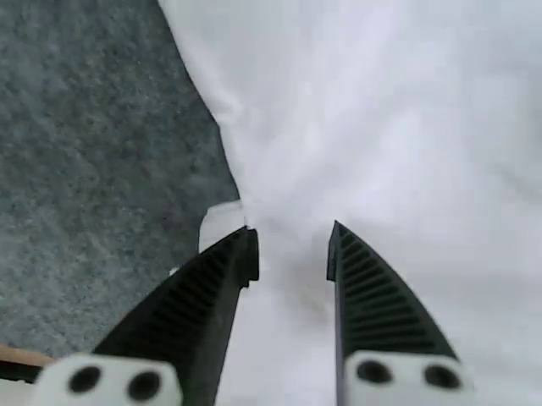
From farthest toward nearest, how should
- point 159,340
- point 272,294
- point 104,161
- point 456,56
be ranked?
point 272,294
point 104,161
point 456,56
point 159,340

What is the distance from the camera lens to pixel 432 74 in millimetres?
119

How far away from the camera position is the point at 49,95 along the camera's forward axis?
0.129 metres

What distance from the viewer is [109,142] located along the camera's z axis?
136mm

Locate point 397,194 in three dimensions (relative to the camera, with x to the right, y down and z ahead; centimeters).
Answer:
(4.7, -0.1, 13.9)

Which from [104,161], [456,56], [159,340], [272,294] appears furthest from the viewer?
[272,294]

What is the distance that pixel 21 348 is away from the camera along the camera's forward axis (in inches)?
7.69

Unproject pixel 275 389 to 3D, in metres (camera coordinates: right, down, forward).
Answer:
(0.005, 0.098, 0.197)

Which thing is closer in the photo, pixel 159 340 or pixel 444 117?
pixel 159 340

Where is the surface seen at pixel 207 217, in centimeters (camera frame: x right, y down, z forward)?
(-2.3, 0.8, 14.9)

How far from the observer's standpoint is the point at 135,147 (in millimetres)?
137

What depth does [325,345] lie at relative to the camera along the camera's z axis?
0.587 feet

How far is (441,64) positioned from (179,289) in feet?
0.333

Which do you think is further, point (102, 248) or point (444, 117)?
point (102, 248)

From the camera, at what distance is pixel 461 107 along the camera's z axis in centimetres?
12.3

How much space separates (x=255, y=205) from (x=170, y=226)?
0.117ft

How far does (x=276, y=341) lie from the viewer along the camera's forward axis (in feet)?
0.591

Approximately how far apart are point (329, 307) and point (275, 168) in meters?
0.070

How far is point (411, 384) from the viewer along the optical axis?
2.82 inches

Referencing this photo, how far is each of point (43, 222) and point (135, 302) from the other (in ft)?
0.169

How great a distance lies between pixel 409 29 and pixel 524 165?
6.2 centimetres

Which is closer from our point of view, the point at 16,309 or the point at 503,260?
the point at 503,260

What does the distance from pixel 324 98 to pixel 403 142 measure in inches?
1.22
